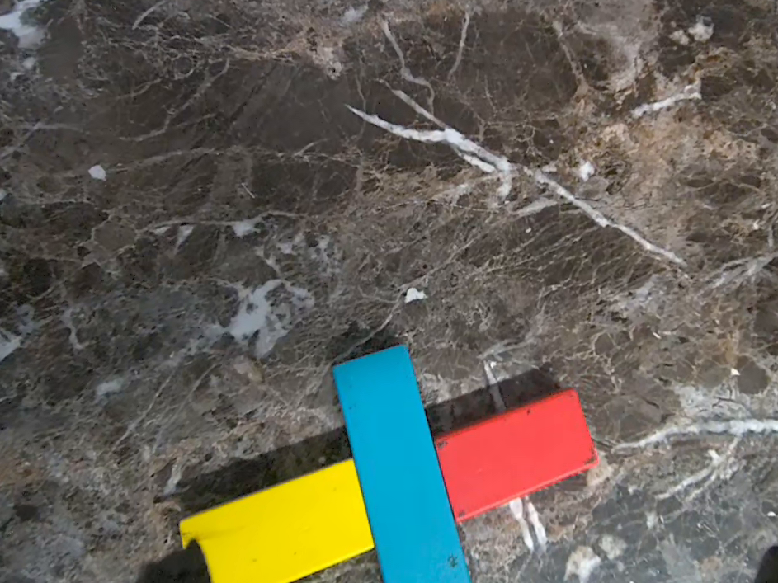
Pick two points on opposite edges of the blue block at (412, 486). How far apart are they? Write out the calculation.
Actual size ≈ 2.9 cm
Edge pixels: (363, 500), (442, 479)
Size in pixels = √((442 − 363)² + (500 − 479)²) = 82 px
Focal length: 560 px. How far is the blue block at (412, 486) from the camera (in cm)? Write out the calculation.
Distance = focal length × actual size / size in pixels = 560 × 2.9 / 82 = 19.8 cm
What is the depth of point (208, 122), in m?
0.24
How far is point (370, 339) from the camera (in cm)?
22.8
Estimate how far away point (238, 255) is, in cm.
22.7
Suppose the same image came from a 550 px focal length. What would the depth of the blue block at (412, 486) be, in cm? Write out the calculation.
Distance = focal length × actual size / size in pixels = 550 × 2.9 / 82 = 19.5 cm
